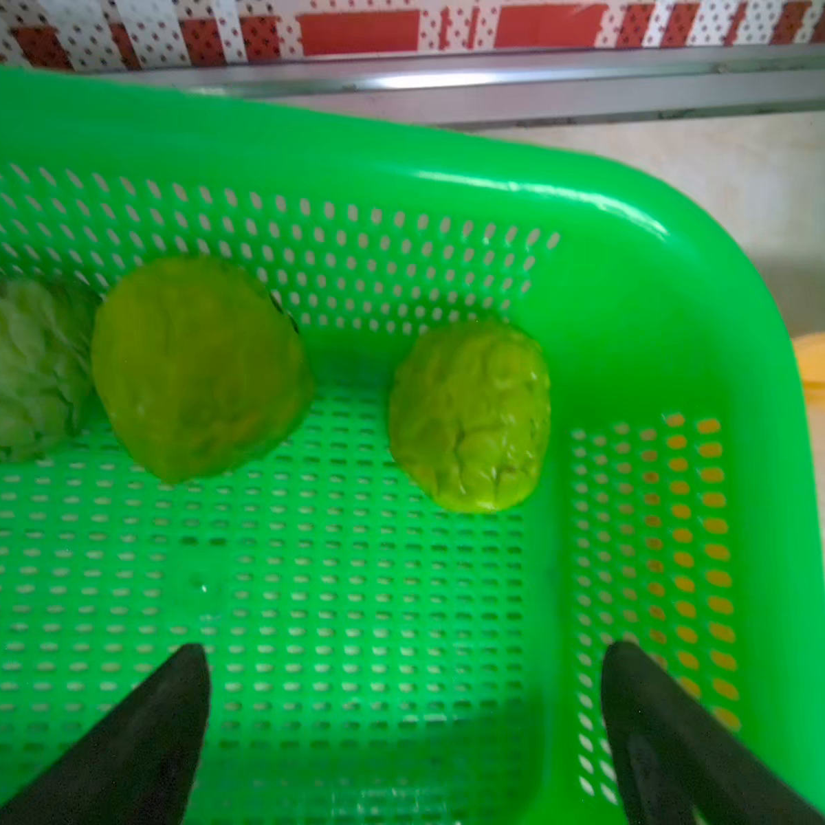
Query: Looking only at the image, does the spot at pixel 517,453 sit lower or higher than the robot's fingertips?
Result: higher
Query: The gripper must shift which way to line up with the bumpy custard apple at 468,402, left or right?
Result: right
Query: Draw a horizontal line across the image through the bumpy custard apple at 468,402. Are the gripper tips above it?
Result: no
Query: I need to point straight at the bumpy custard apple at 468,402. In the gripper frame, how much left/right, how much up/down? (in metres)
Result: right by 0.021, up by 0.022
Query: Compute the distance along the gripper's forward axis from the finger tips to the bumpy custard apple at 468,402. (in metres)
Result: 0.072
